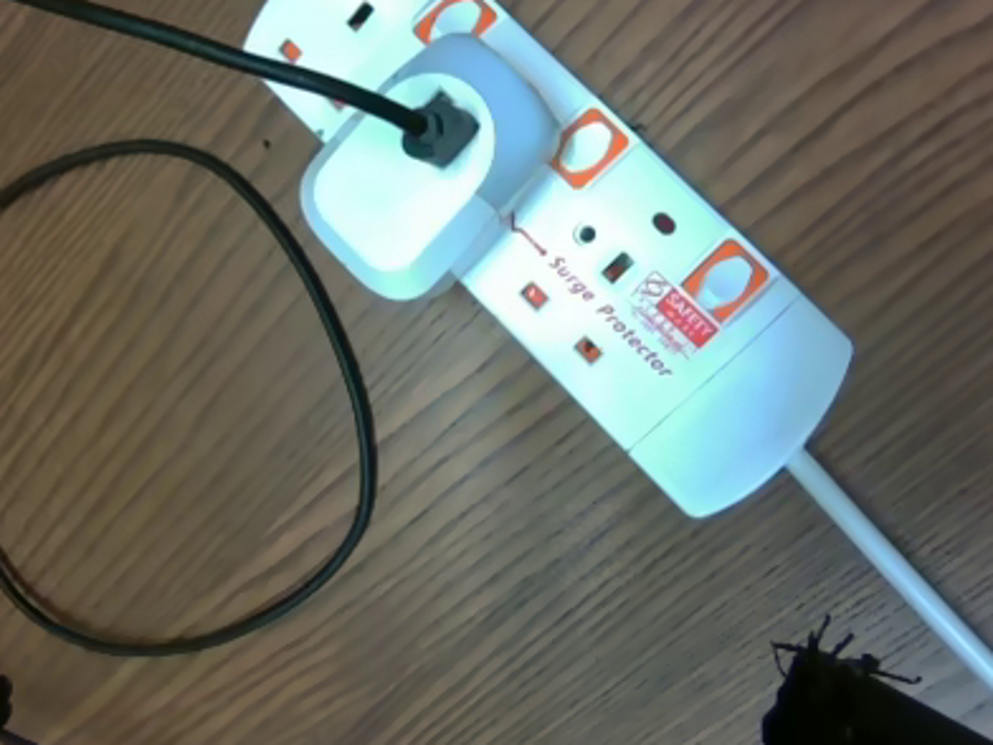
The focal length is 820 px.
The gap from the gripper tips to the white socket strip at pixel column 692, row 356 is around 16.8 cm.
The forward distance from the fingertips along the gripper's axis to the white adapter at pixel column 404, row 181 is 14.8 cm.
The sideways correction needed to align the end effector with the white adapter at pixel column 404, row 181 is 0.5 cm to the right.
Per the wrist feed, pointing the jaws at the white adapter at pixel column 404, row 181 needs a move up.
